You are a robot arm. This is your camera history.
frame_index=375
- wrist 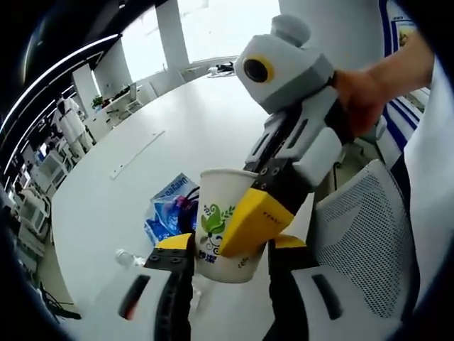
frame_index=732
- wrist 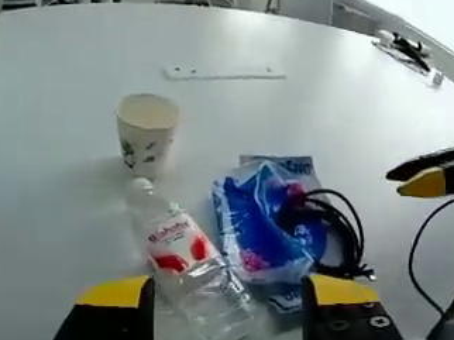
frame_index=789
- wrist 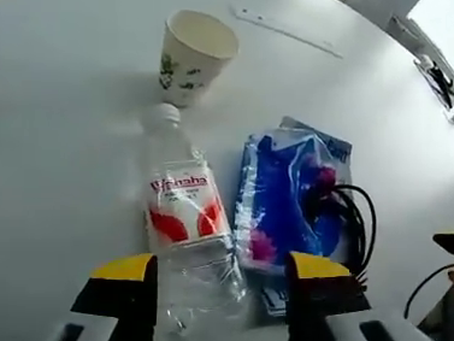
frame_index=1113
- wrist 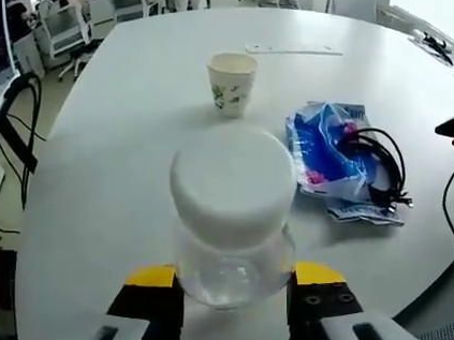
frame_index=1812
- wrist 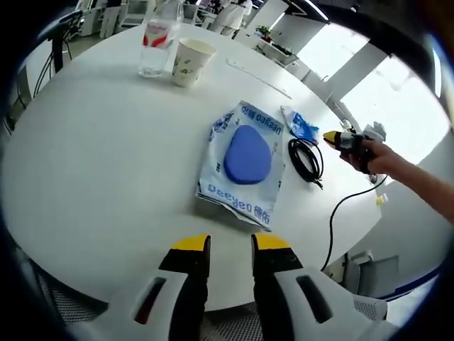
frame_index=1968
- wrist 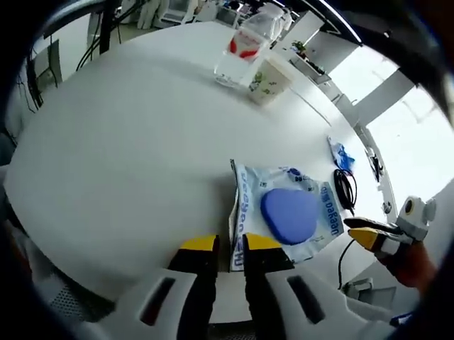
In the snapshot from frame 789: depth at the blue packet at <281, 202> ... 219 millimeters
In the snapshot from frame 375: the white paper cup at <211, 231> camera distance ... 89 millimeters
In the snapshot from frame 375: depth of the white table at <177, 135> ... 518 millimeters
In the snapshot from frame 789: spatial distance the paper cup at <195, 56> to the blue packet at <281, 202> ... 143 millimeters
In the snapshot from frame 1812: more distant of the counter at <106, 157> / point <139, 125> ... Point <139, 125>
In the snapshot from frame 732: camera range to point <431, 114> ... 801 millimeters
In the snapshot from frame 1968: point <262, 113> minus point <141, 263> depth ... 167 millimeters
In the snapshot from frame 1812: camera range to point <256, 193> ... 197 millimeters
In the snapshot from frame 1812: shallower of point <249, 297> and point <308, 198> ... Point <249, 297>
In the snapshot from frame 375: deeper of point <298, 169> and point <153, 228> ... Point <153, 228>
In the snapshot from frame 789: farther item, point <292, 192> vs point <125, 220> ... Point <292, 192>
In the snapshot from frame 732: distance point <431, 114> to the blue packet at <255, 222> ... 850 millimeters
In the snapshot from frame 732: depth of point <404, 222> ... 388 millimeters
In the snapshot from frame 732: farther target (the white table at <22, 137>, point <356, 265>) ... The white table at <22, 137>
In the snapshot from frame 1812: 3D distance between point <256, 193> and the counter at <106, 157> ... 193 millimeters
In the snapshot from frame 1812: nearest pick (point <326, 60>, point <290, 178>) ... Point <290, 178>
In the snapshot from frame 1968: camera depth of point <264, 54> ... 538 millimeters
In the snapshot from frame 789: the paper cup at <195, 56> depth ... 191 millimeters
